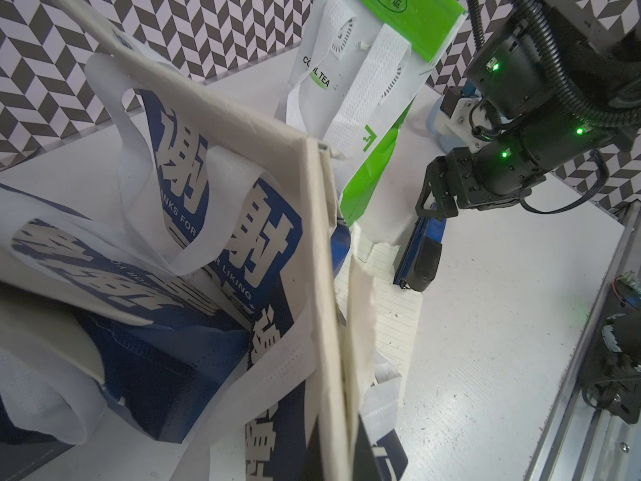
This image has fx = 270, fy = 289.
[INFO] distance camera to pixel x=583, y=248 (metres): 0.437
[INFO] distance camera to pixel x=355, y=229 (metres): 0.398
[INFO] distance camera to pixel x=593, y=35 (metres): 0.187
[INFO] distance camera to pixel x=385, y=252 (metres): 0.386
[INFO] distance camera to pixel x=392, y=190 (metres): 0.446
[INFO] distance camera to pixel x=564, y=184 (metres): 0.515
